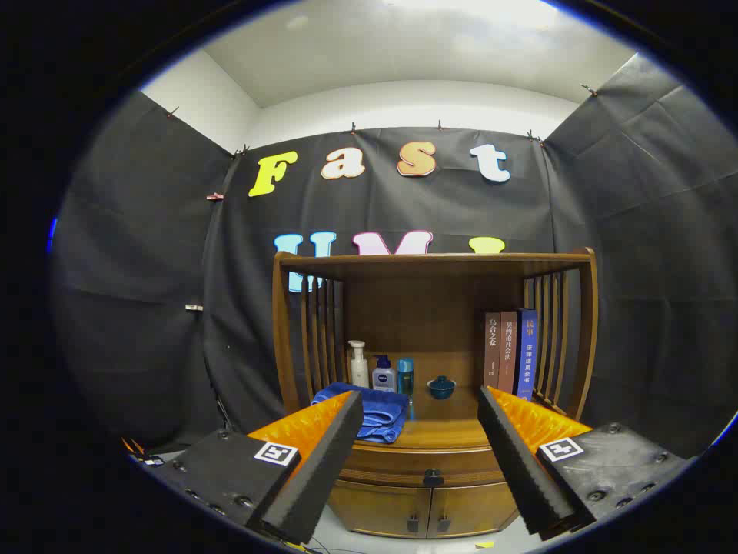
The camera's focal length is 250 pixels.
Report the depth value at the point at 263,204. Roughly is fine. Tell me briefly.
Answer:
Close to 127 centimeters.
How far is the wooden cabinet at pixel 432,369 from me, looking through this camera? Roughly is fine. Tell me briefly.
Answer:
Depth: 66 centimeters.
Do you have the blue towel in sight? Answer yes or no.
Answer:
Yes
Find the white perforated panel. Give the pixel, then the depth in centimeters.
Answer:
No white perforated panel in view, so I can't say.
